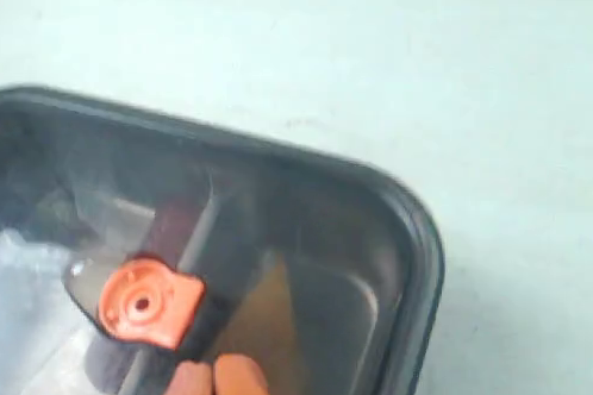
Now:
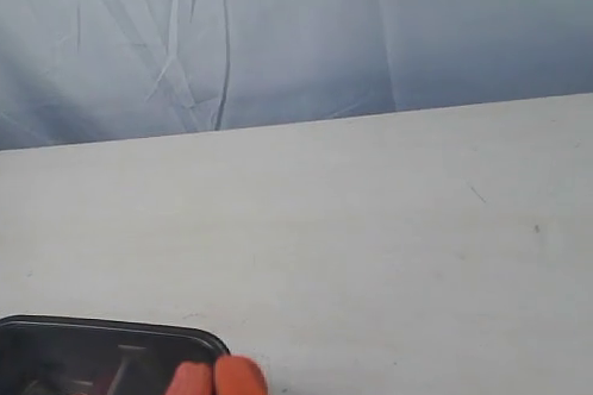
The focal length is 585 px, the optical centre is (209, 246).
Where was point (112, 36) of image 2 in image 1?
out of view
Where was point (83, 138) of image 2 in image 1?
out of view
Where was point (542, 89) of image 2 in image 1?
out of view
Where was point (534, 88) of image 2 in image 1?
out of view
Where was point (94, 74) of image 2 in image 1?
out of view
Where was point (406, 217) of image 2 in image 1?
out of view
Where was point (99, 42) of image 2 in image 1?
out of view
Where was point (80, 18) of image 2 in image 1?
out of view
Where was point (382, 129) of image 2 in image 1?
out of view
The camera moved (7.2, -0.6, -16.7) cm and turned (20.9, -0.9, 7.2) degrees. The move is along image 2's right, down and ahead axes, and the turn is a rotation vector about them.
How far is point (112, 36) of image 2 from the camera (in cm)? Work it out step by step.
Match in image 1: out of view, so can't triangulate
Depth by eye ~ 73.9 cm
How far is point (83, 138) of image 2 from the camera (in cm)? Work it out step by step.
Match in image 1: out of view, so can't triangulate
Depth by eye ~ 88.6 cm
